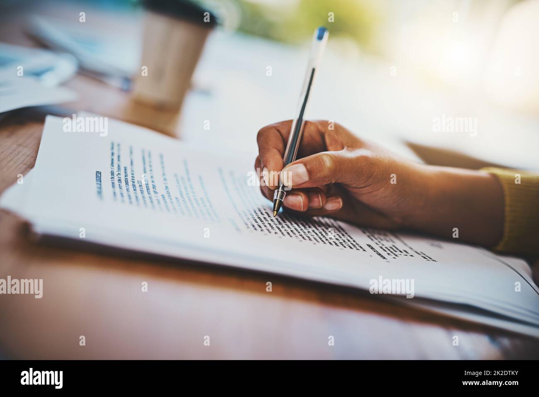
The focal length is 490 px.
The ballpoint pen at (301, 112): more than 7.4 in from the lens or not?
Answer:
yep
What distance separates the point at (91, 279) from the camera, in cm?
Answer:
24.6 cm
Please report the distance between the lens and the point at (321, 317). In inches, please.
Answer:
10.4 in
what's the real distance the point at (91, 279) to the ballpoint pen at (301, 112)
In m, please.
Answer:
0.188 m
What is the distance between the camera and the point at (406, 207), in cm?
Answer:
38.5 cm
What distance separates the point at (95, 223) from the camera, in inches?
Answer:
9.9 in
